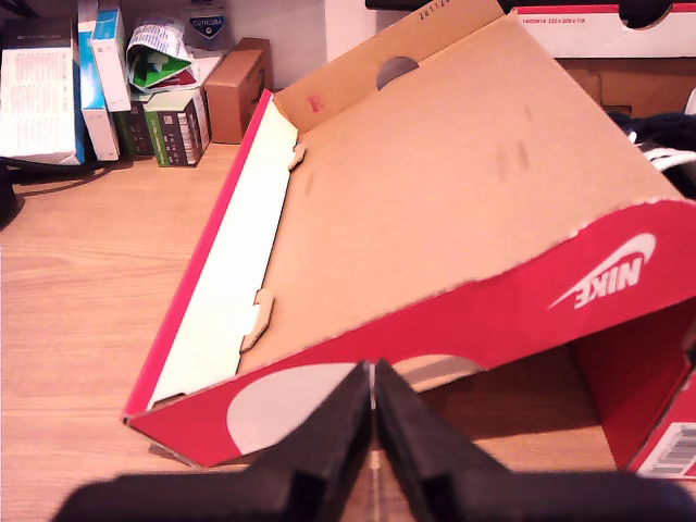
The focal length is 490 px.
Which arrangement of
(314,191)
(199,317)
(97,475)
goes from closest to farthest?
1. (97,475)
2. (199,317)
3. (314,191)

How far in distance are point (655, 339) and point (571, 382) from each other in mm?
74

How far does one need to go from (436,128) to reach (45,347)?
0.26 m

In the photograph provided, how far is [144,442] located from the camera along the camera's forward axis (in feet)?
0.74

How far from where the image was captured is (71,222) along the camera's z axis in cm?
36.2

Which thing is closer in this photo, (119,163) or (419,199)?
(419,199)

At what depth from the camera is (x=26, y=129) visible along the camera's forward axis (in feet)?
1.24

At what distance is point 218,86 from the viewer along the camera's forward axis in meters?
0.44

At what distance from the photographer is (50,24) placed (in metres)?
0.41

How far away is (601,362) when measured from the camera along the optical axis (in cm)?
23.2

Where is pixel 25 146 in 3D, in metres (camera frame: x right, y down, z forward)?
(-0.255, -0.095, 0.377)

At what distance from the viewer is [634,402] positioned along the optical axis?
20.4 cm

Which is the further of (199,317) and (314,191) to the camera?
(314,191)

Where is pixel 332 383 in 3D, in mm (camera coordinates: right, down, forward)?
(-9, 39, 167)

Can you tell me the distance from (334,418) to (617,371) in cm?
16.8

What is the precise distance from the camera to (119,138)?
16.77 inches

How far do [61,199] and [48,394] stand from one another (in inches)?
7.84

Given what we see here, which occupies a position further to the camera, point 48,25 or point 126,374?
point 48,25

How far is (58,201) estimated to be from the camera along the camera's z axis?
0.38 metres

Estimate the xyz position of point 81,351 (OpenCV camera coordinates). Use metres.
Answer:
(-0.150, 0.044, 0.266)

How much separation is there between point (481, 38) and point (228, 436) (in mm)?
336

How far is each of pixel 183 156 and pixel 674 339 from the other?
38.3 centimetres

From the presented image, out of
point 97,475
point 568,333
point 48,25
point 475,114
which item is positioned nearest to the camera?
point 568,333
